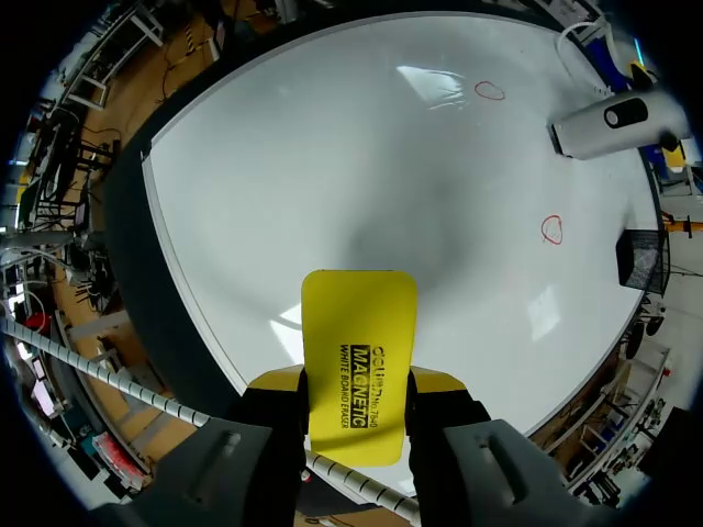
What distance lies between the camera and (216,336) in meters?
0.183

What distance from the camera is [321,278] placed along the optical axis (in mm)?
90

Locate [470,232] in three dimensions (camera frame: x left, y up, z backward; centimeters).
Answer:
(-9.4, 3.0, -17.4)

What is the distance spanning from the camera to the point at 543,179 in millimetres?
168

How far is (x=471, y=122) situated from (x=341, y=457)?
268mm

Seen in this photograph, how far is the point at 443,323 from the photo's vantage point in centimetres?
18.1

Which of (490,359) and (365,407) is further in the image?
(490,359)

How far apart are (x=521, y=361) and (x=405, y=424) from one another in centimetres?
18.6

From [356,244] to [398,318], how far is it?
0.096 metres

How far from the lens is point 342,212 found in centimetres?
17.3

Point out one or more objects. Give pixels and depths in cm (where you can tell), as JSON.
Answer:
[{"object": "yellow eraser", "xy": [356, 351], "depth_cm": 9.0}, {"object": "probe", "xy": [610, 126]}]

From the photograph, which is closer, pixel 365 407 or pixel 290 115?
pixel 365 407

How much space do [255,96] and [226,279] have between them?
0.179m

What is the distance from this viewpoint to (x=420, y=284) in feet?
0.585

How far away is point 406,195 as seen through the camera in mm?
172

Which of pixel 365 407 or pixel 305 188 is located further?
pixel 305 188

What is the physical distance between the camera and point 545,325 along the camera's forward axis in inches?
7.17

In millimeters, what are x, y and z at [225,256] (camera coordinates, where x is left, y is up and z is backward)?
(113, 11, -176)
